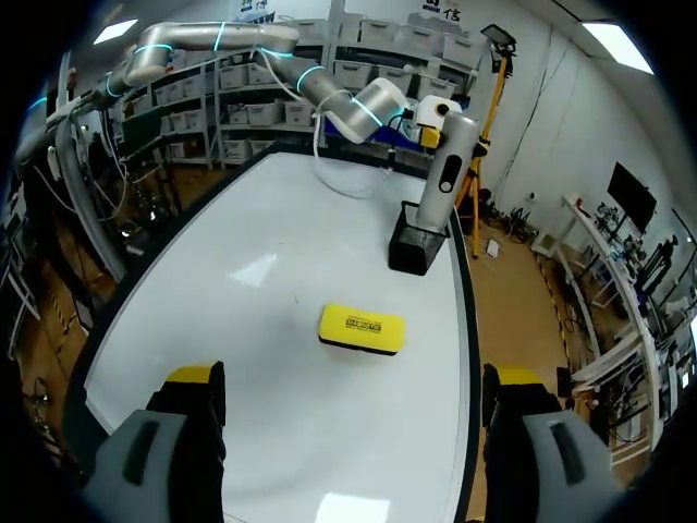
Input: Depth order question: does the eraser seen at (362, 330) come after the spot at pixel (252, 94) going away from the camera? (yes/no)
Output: no
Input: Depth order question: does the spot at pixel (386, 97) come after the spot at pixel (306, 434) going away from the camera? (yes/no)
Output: yes
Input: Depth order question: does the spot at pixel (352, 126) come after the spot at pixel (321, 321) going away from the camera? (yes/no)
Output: yes
